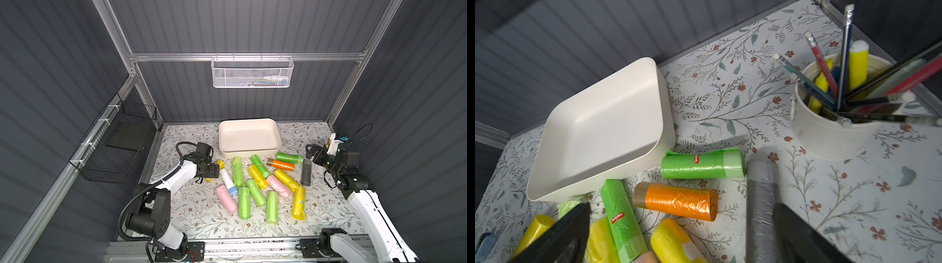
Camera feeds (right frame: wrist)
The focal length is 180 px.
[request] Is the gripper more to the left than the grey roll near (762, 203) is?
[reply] Yes.
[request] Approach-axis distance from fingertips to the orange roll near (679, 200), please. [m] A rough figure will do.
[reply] 0.14 metres.
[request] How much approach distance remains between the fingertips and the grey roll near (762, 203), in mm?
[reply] 111 millimetres.
